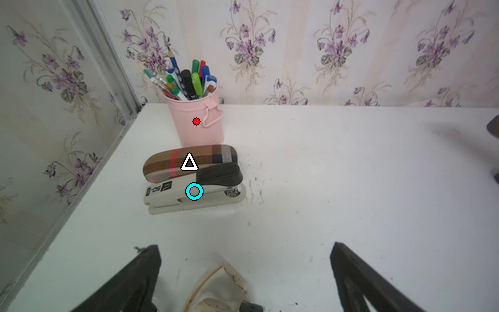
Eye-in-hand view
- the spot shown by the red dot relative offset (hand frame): left: 8.3 centimeters, up: 0.1 centimeters, forward: 22.1 centimeters
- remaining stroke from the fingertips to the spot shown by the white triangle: 18.5 centimeters
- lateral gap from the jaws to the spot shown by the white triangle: left: 9.3 centimeters
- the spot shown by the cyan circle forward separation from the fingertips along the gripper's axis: 14.1 centimeters
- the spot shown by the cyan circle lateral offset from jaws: left: 7.6 centimeters
